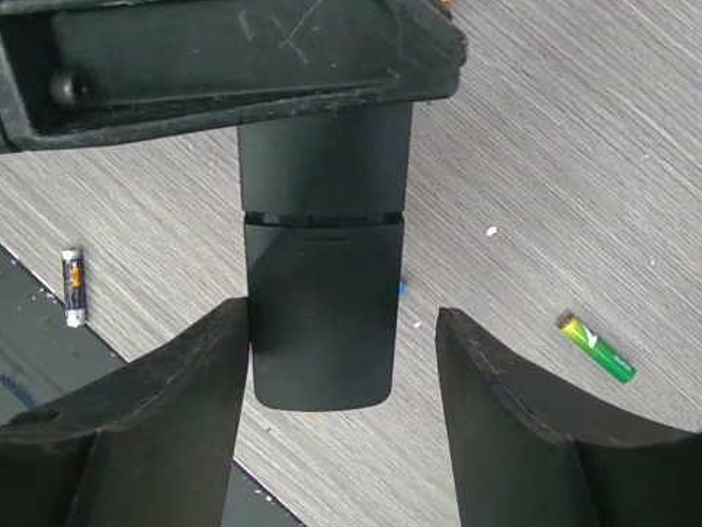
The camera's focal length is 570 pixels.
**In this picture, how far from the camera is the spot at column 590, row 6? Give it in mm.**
271 millimetres

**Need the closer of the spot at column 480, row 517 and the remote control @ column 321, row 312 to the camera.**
The spot at column 480, row 517

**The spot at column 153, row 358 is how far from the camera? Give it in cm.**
10.1 centimetres

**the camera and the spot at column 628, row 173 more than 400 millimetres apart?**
No

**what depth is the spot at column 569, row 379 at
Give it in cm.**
29.7 centimetres

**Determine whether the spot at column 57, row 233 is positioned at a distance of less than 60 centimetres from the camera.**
Yes

